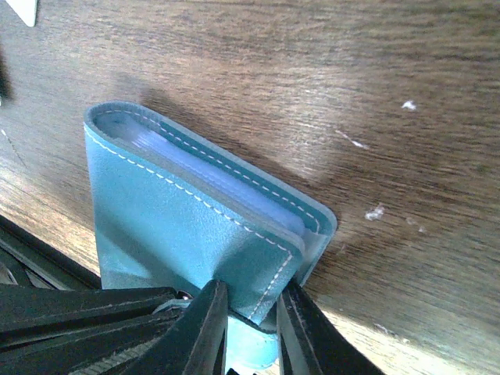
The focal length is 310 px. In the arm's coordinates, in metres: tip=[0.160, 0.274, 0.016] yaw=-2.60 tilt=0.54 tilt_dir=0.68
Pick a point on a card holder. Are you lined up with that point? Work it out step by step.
Card holder: at (188, 215)
Going straight down, the gripper lands at: (253, 297)
Error right in the image ≈ -0.016 m
Error up in the image ≈ 0.030 m
Image right, in the arm's axes = (cos(yaw), sin(yaw)) = (cos(-2.60), sin(-2.60)) = (-0.857, -0.516)
Image up, in the arm's axes = (-sin(yaw), cos(yaw)) = (0.516, -0.857)
Move = error right · image right + error up · image up = -0.016 · (-0.857, -0.516) + 0.030 · (0.516, -0.857) = (0.029, -0.017) m
New position = tip + move = (0.160, 0.274) + (0.029, -0.017) = (0.189, 0.257) m
Distance to move = √(0.029² + (-0.017)²) = 0.034 m
Lined up (within 0.02 m)? 0.034 ≥ 0.02, so no
